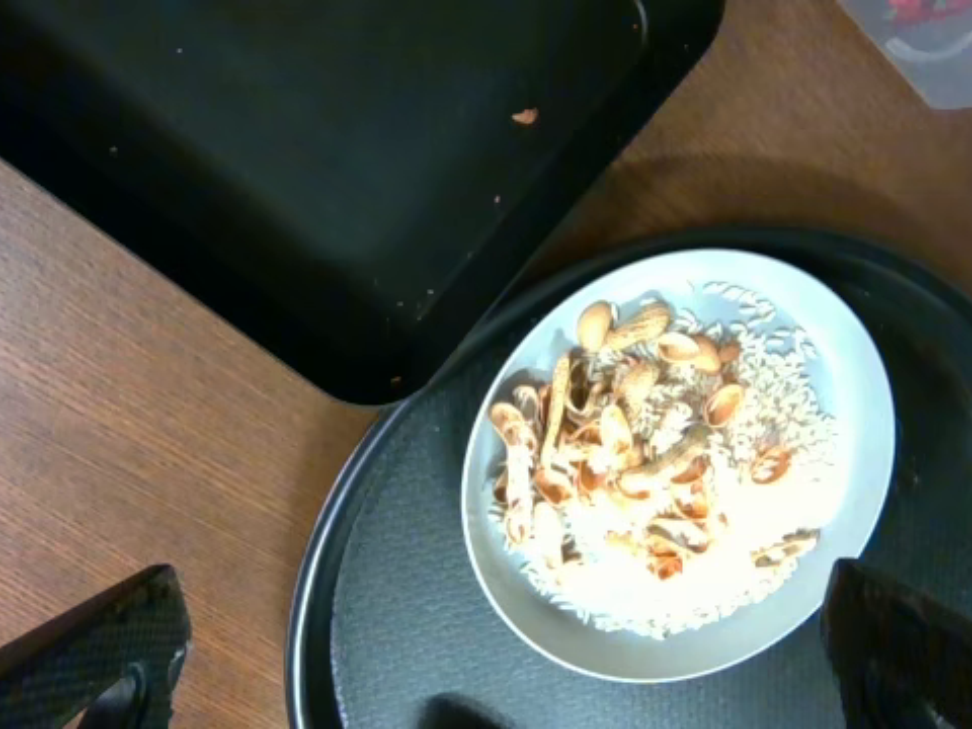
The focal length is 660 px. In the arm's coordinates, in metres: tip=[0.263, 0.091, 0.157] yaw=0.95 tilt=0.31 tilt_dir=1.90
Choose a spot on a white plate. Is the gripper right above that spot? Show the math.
White plate: at (695, 280)
Spot straight below the gripper: (433, 382)
Offset right in the picture ~ 0.104 m
Offset up in the picture ~ 0.034 m
Picture right, in the arm's axes = (cos(yaw), sin(yaw)) = (cos(0.95), sin(0.95)) = (0.582, 0.813)
Picture up, in the arm's axes = (-sin(yaw), cos(yaw)) = (-0.813, 0.582)
Move = offset right * picture right + offset up * picture up = 0.104 * (0.582, 0.813) + 0.034 * (-0.813, 0.582) = (0.033, 0.104) m
Target = tip + move = (0.263, 0.091) + (0.033, 0.104) = (0.296, 0.195) m
Distance to move = sqrt(0.033**2 + 0.104**2) = 0.109 m
Lined up (within 0.02 m)? 0.109 >= 0.02, so no
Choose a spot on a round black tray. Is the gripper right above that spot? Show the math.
Round black tray: at (408, 657)
Spot straight below the gripper: (433, 382)
Offset right in the picture ~ -0.011 m
Offset up in the picture ~ -0.128 m
Picture right, in the arm's axes = (cos(yaw), sin(yaw)) = (cos(0.95), sin(0.95)) = (0.582, 0.813)
Picture up, in the arm's axes = (-sin(yaw), cos(yaw)) = (-0.813, 0.582)
Move = offset right * picture right + offset up * picture up = -0.011 * (0.582, 0.813) + (-0.128) * (-0.813, 0.582) = (0.098, -0.083) m
Target = tip + move = (0.263, 0.091) + (0.098, -0.083) = (0.361, 0.008) m
Distance to move = sqrt(0.098**2 + (-0.083)**2) = 0.128 m
Lined up (within 0.02 m)? 0.128 >= 0.02, so no
